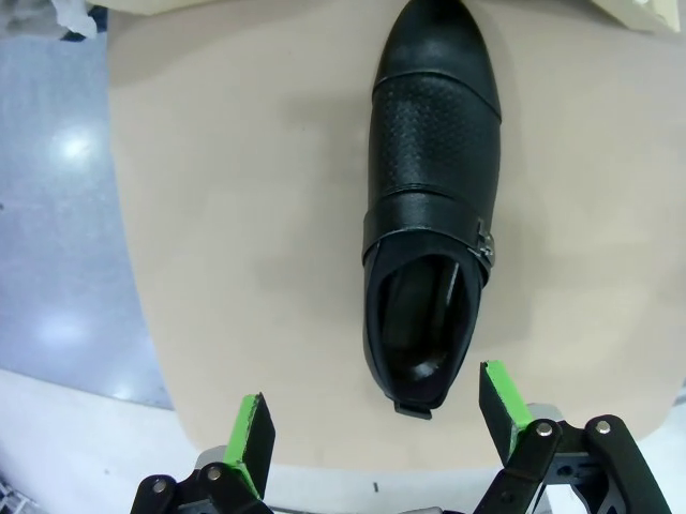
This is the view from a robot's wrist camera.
Looking at this photo, what's the depth of point (647, 307)? Answer in metres. Answer in a sentence.
Answer: It's roughly 0.29 m from the lens.
If I drew a straight line from the shoe @ (429, 193) to point (496, 323), how long would it be? Answer in metres. Tell me briefly.
Answer: Around 0.16 m.
Tell which is farther away: the shoe @ (429, 193) or point (496, 323). Answer in a sentence.
Answer: Point (496, 323) lies farther out.
Where along the depth axis is point (191, 454), counting from the camera? Answer in metres. Answer in a sentence.
Answer: Point (191, 454) sits about 1.47 m away.
